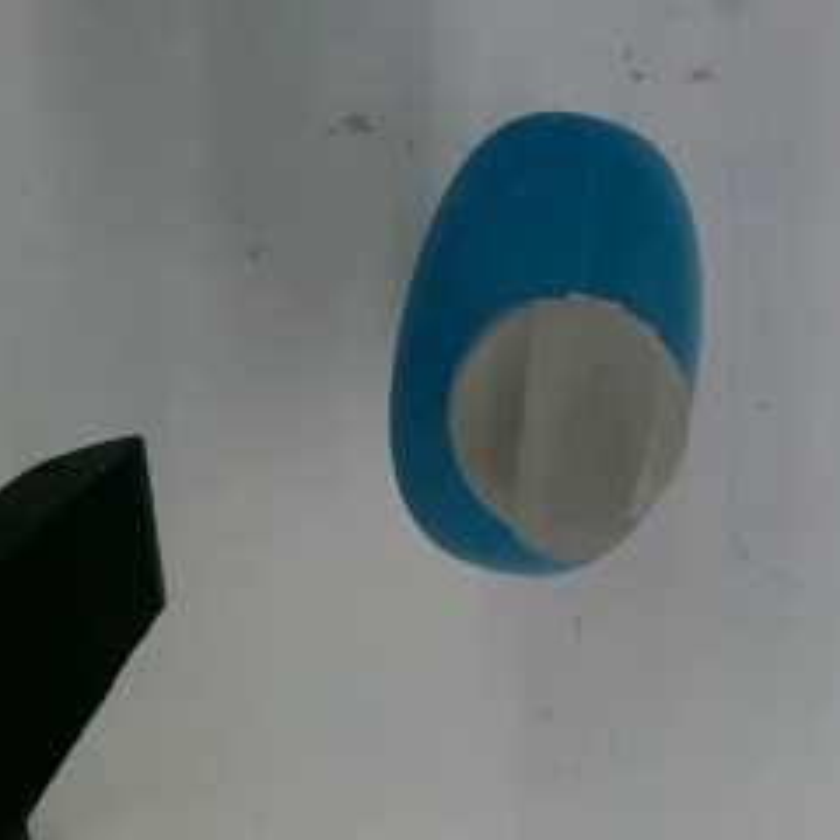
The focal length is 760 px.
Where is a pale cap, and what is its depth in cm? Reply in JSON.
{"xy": [568, 428], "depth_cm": 10.1}
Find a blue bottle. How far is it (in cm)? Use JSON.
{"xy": [547, 299], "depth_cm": 10.5}
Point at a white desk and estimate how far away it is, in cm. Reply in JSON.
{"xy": [236, 173], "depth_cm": 27.7}
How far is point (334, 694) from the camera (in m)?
0.313
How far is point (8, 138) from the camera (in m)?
0.274
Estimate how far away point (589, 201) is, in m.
0.121
